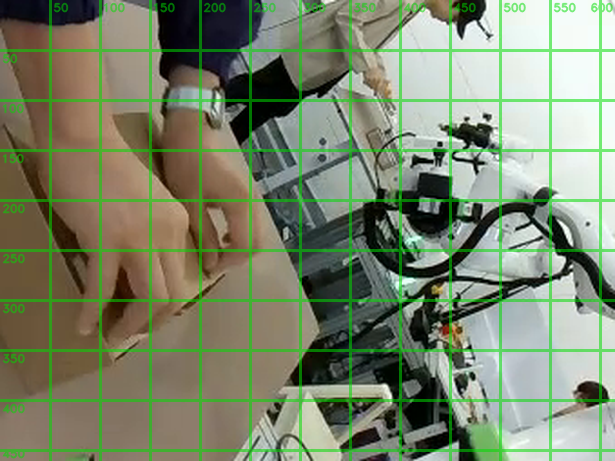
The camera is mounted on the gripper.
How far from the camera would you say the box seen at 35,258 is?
Approx. 0.43 metres.
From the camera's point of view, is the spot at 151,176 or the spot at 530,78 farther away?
The spot at 530,78.
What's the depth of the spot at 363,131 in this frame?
Approx. 2.59 metres.
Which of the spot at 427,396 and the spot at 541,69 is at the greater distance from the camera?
The spot at 541,69.
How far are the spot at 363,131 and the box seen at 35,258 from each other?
Approx. 2.24 metres.
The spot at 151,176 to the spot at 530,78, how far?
Approx. 4.04 metres.
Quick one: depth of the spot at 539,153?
Approx. 4.13 metres.
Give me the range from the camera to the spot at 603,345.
Approx. 4.11 metres.
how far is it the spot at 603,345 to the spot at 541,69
Approx. 1.87 metres.
